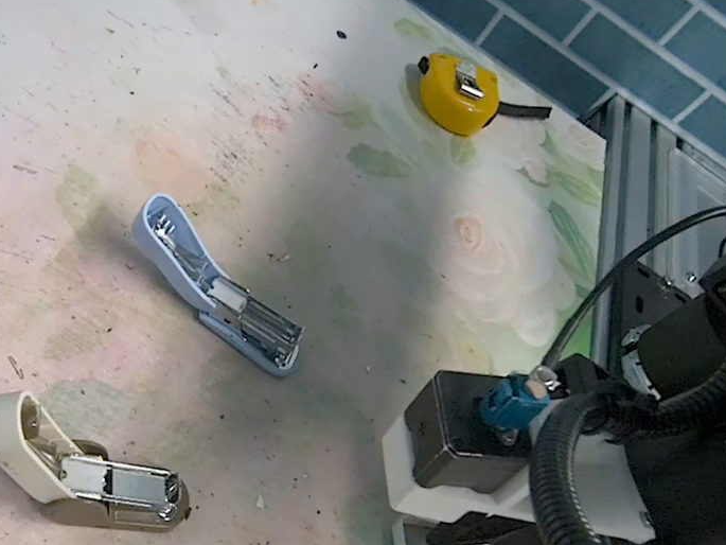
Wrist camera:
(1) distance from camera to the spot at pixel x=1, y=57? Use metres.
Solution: 0.401 m.
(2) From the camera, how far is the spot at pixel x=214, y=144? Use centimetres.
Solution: 45.4 cm.
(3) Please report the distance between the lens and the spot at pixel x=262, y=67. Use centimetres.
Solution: 52.3 cm.
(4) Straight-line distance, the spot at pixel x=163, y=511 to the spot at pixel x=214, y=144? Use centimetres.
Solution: 23.4 cm.
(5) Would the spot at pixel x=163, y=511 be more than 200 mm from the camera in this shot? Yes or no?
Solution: Yes.
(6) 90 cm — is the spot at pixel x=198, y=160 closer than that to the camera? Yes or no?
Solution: Yes.
